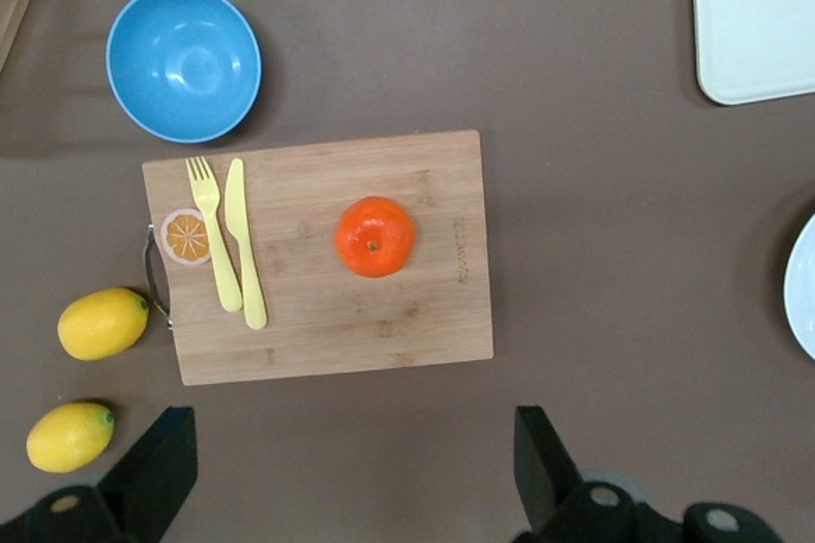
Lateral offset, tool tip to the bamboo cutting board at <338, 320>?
4.4 centimetres to the left

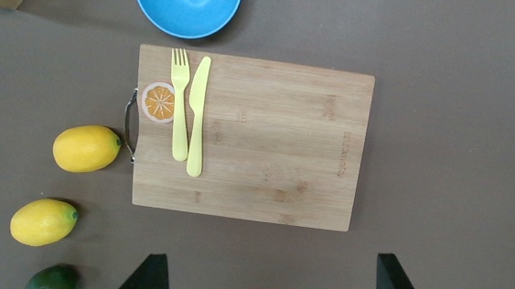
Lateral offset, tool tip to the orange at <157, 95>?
18.4 centimetres to the left

